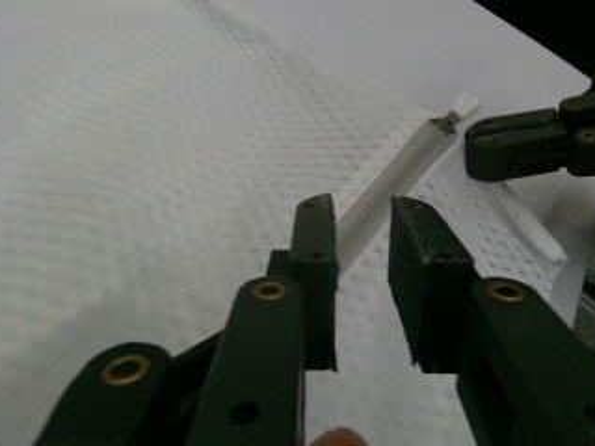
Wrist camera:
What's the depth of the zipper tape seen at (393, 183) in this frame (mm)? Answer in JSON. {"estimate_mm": 205}
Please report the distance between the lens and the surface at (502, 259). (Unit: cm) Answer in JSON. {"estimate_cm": 20}
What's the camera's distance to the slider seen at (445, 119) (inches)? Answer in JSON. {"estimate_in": 10}
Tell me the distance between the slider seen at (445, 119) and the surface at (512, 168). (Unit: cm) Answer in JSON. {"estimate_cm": 7}
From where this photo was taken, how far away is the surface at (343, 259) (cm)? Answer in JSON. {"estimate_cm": 17}
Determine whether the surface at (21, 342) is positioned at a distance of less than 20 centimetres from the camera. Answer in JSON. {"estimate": true}
